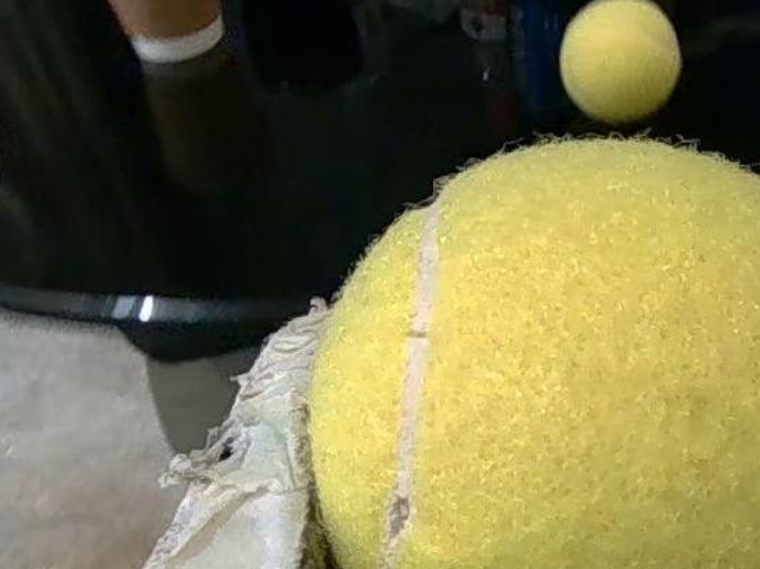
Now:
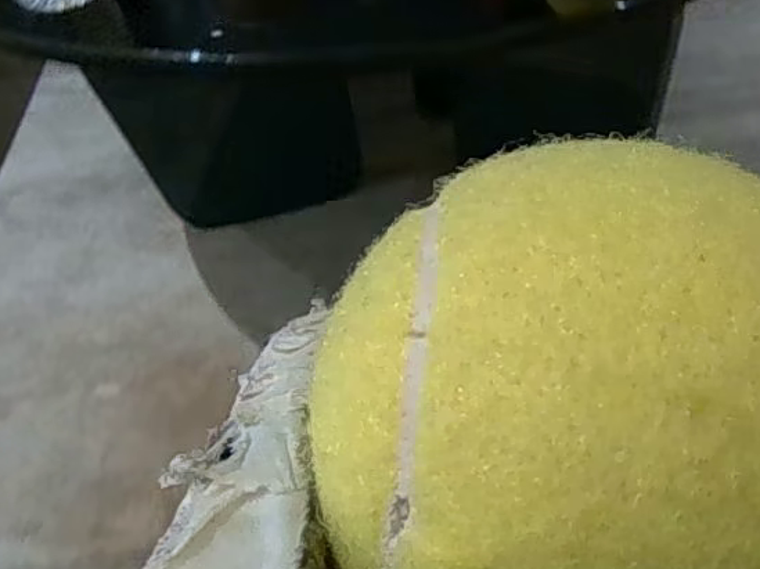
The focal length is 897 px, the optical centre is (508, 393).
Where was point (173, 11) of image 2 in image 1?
[87, 226]
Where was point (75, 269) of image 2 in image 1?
[19, 411]
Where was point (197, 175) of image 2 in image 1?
hidden
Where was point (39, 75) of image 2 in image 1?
hidden
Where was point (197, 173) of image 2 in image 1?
hidden
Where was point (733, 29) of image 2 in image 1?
out of view
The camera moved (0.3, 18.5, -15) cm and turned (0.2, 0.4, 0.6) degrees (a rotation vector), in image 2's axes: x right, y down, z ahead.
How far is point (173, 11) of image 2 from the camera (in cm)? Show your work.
In image 1: (87, 226)
Lens distortion: small
With the camera's turn undone = (87, 226) rotated by (-0.2, -0.4, -0.6) degrees = (78, 233)
Shift in y = 233 − 11 = 222 px
Pixels from centre = 233 − 393 = -160 px
Depth = (focal length × move down − pixels from centre × move ahead) / shift = (897 × 18.5 − (-160) × (-15)) / 222 = (16594.5 − 2400) / 222 = 14194.5 / 222 = 63.9 cm
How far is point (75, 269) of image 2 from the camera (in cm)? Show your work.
In image 1: (19, 411)
Lens distortion: small
With the camera's turn undone = (19, 411) rotated by (-0.2, -0.4, -0.6) degrees = (11, 419)
Shift in y = 419 − 269 = 150 px
Pixels from centre = 419 − 393 = 26 px
Depth = (focal length × move down − pixels from centre × move ahead) / shift = (897 × 18.5 − 26 × (-15)) / 150 = (16594.5 − (-390)) / 150 = 16984.5 / 150 = 113.2 cm
